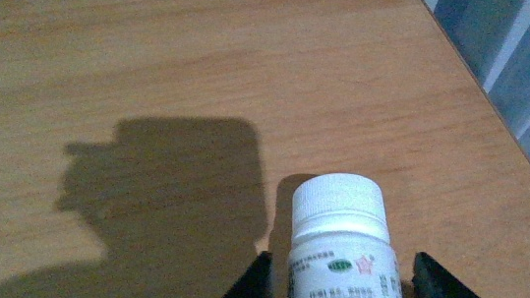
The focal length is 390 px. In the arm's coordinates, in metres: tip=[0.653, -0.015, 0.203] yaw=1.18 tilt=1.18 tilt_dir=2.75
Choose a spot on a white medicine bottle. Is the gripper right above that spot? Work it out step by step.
White medicine bottle: at (340, 282)
Going straight down, the gripper lands at: (339, 266)
Offset right in the image ≈ -0.001 m
Offset up in the image ≈ -0.009 m
Image right, in the arm's axes = (cos(yaw), sin(yaw)) = (cos(1.18), sin(1.18)) = (0.381, 0.925)
Image up, in the arm's axes = (-sin(yaw), cos(yaw)) = (-0.925, 0.381)
Move = offset right × image right + offset up × image up = -0.001 × (0.381, 0.925) + (-0.009) × (-0.925, 0.381) = (0.008, -0.004) m
New position = tip + move = (0.653, -0.015) + (0.008, -0.004) = (0.661, -0.019) m
Distance to move = √(0.008² + (-0.004)²) = 0.009 m
Lined up (within 0.02 m)? 0.009 < 0.02, so yes
